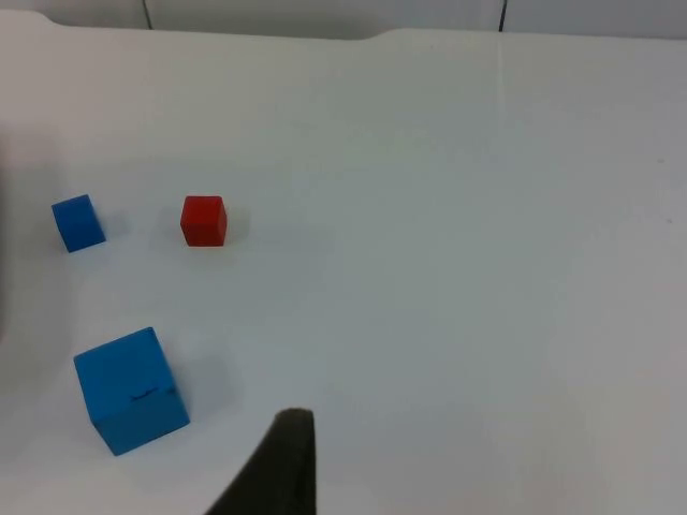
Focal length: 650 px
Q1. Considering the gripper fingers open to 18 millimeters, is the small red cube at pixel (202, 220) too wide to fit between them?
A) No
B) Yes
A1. B)

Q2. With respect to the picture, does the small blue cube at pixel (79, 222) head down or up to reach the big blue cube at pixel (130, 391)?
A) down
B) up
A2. A)

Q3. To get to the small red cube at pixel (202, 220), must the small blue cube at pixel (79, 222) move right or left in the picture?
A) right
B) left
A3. A)

